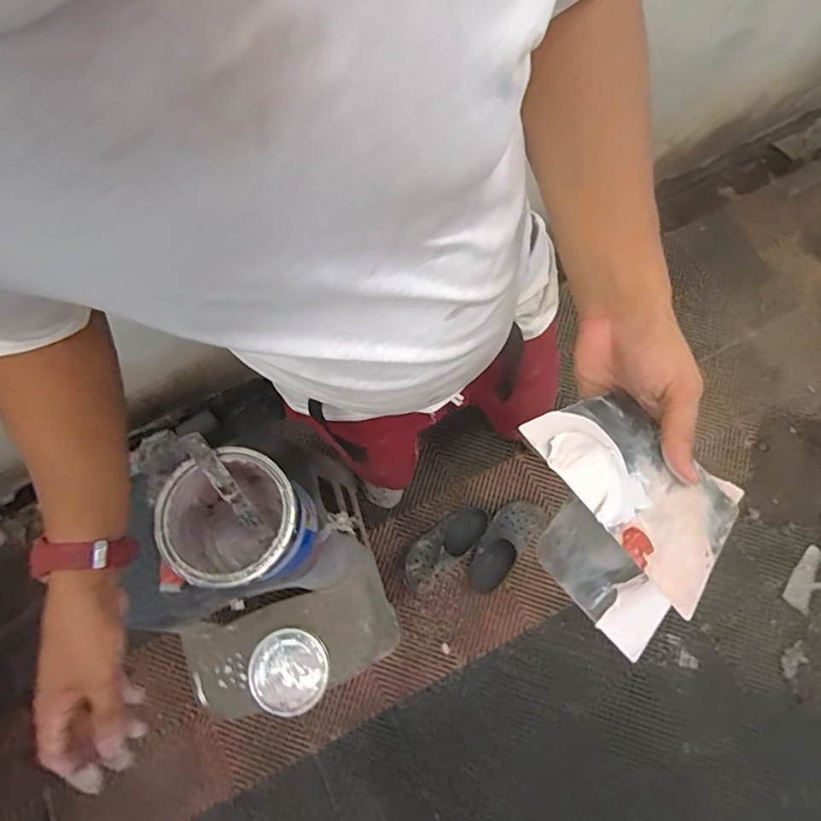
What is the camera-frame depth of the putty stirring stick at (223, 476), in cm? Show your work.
Edges: (186, 434), (259, 528)
Actual size across the line of sight ≈ 15.5 cm
Size in pixels = √((259 − 186)² + (528 − 434)²) = 119 px
Focal length ≈ 520 px
Depth = focal length × actual size / size in pixels = 520 × 15.5 / 119 = 67.7 cm
